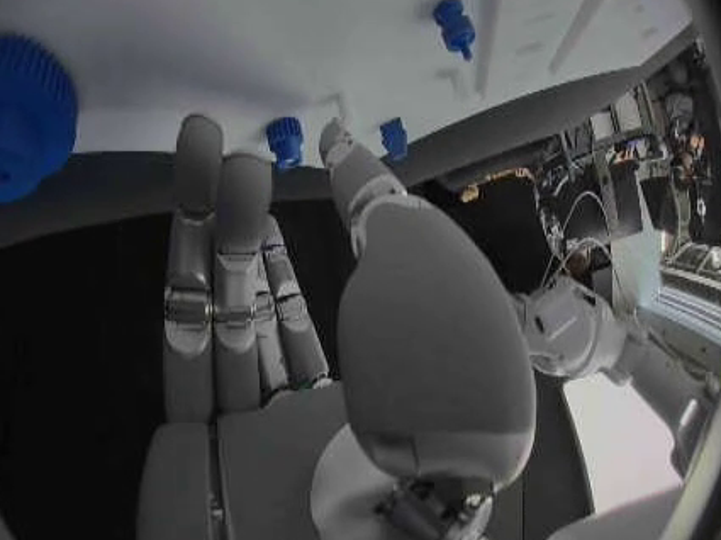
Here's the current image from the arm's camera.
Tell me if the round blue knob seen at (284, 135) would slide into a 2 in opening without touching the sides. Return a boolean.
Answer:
True
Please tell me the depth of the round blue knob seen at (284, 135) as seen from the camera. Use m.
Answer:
0.122 m
